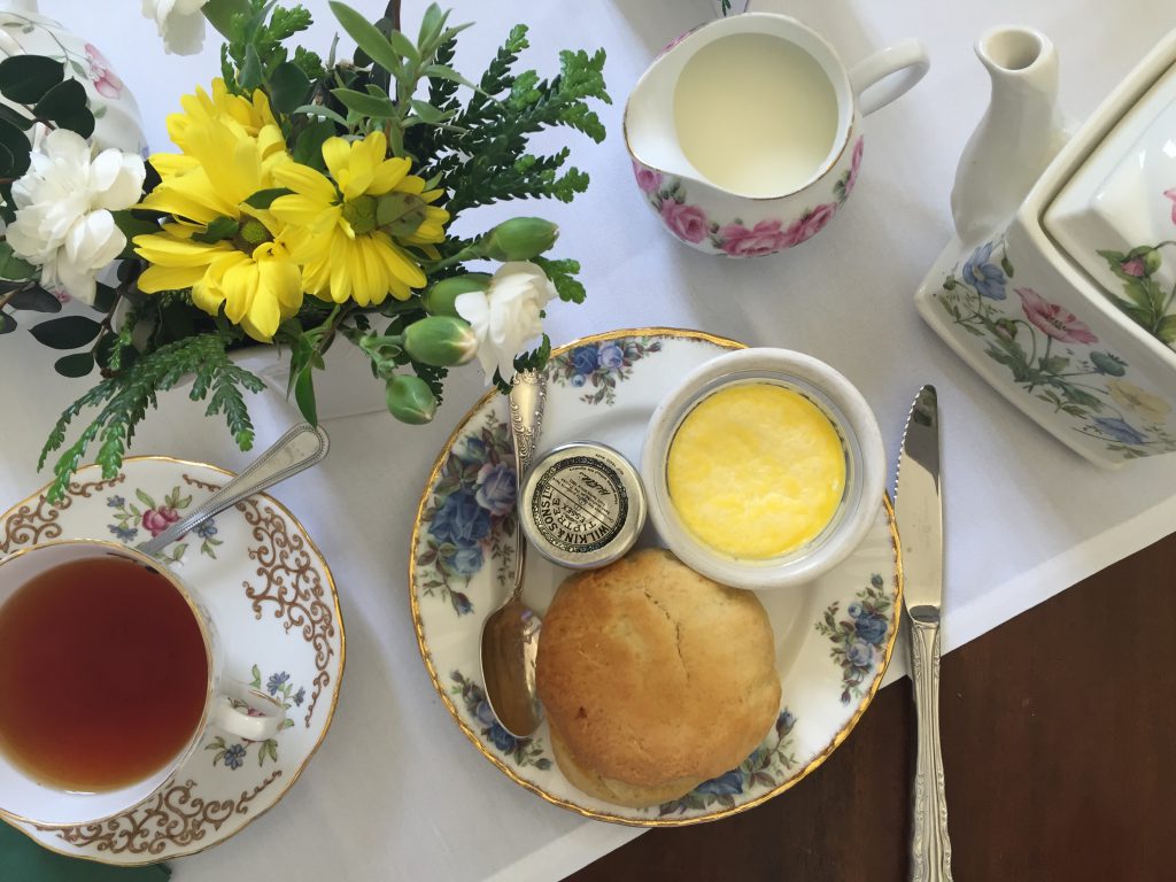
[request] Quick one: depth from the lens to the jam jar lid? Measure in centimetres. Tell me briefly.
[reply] It's about 43.5 cm away.
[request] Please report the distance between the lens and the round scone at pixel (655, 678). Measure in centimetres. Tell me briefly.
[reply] It's about 42.2 cm away.
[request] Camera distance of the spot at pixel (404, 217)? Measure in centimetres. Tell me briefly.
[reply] That's 31.3 cm.
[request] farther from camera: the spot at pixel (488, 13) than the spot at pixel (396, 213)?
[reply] yep
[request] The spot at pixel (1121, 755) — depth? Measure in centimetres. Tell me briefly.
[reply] Close to 46.7 cm.
